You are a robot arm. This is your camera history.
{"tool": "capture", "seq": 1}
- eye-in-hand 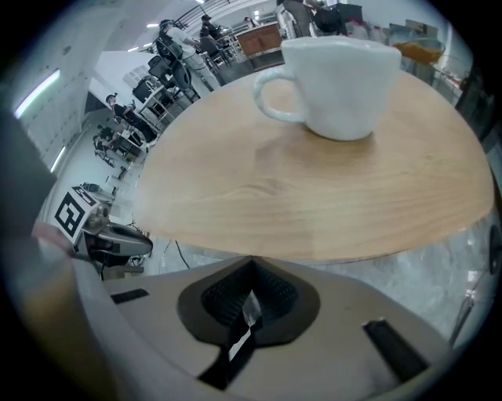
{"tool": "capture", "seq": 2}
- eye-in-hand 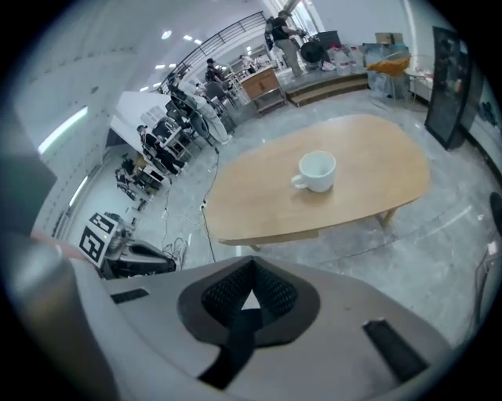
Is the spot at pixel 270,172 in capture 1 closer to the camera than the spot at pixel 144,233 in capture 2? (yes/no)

Yes

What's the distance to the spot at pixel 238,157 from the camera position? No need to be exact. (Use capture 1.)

0.15m

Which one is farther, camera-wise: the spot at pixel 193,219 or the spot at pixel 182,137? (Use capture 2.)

The spot at pixel 182,137

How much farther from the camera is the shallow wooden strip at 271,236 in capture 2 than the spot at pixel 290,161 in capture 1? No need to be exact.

0.27m

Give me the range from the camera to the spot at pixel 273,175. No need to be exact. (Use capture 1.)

0.12m

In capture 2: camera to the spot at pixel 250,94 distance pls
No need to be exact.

1.81m

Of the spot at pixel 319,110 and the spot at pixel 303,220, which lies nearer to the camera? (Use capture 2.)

The spot at pixel 303,220

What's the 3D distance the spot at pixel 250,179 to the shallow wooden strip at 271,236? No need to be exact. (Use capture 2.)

0.31m

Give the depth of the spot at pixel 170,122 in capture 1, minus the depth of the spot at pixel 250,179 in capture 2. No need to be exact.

1.95m

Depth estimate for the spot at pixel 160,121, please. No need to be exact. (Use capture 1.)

2.39m

